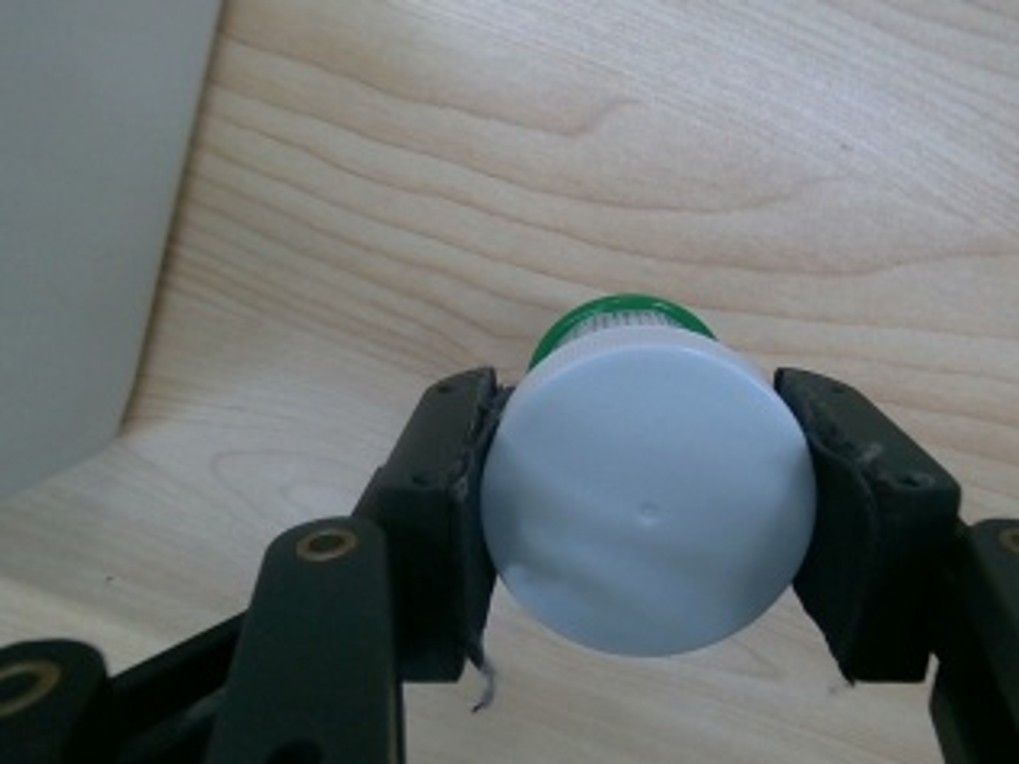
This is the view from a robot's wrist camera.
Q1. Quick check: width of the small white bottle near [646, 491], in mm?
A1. Approximately 42 mm

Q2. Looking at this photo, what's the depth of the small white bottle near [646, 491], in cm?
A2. Approximately 8.6 cm

